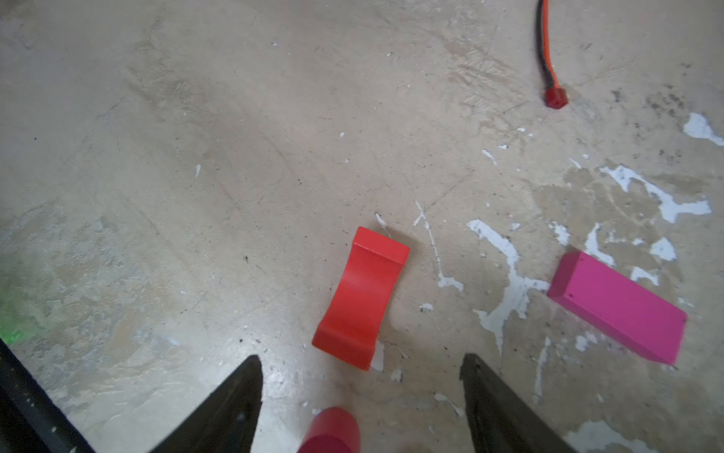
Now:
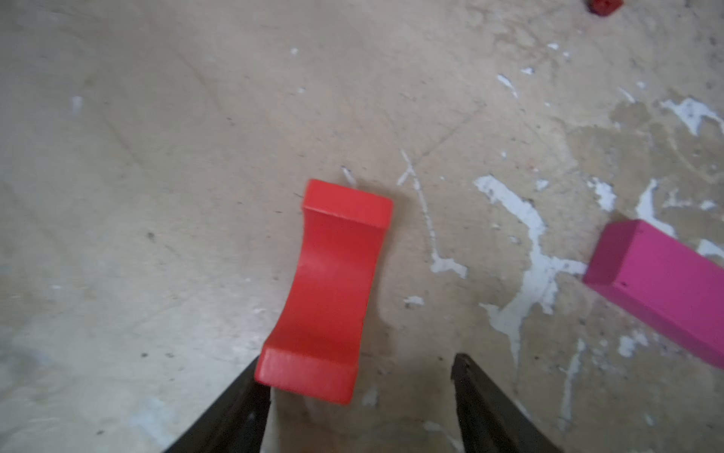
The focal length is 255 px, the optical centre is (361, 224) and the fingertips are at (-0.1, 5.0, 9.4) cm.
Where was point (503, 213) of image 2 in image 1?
[488, 246]
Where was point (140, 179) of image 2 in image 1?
[239, 220]
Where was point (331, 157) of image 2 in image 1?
[367, 206]
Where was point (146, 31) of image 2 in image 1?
[244, 121]
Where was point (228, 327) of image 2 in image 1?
[298, 322]
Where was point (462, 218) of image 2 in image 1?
[459, 249]
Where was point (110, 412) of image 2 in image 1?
[217, 379]
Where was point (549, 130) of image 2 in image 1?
[519, 188]
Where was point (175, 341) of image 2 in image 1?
[261, 331]
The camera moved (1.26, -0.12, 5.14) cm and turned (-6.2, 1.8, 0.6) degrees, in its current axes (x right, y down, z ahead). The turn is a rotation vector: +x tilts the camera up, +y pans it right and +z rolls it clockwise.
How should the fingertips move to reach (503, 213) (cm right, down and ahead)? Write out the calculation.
Match in image 1: (488, 246)
Lens distortion: small
Corrected for the turn = (488, 246) rotated by (6.2, -1.8, -0.6) degrees = (478, 217)
Disparity in x = 478 - 503 = -25 px
Pixels from centre = 478 - 361 = 117 px
Depth = (focal length * move right - pixels from centre * move ahead) / disparity = (255 * 1.26 - 117 * 5.14) / (-25) = (321.3 - 601.38) / (-25) = -280.08 / (-25) = 11.2 cm
Right of the camera = (x - centre x) * depth / focal length = (503 - 361) * 11.2 / 255 = 6.2 cm
Down from the camera = (y - centre y) * depth / focal length = (213 - 224) * 11.2 / 255 = -0.5 cm
From the fingertips = (right, down, depth) - fingertips = (6.2, -0.5, 11.2) - (-0.1, 5.0, 9.4) = (6.3, -5.5, 1.8) cm
Would the fingertips close on that exact spot? no
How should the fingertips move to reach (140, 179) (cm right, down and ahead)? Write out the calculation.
Match in image 1: (239, 220)
Lens distortion: small
Corrected for the turn = (239, 220) rotated by (6.2, -1.8, -0.6) degrees = (228, 193)
Disparity in x = 228 - 140 = 88 px
Pixels from centre = 228 - 361 = -133 px
Depth = (focal length * move right - pixels from centre * move ahead) / disparity = (255 * 1.26 - (-133) * 5.14) / 88 = (321.3 - (-683.62)) / 88 = 1004.92 / 88 = 11.4 cm
Right of the camera = (x - centre x) * depth / focal length = (140 - 361) * 11.4 / 255 = -9.9 cm
Down from the camera = (y - centre y) * depth / focal length = (179 - 224) * 11.4 / 255 = -2.0 cm
From the fingertips = (right, down, depth) - fingertips = (-9.9, -2.0, 11.4) - (-0.1, 5.0, 9.4) = (-9.8, -7.0, 2.0) cm
Would the fingertips close on that exact spot? no
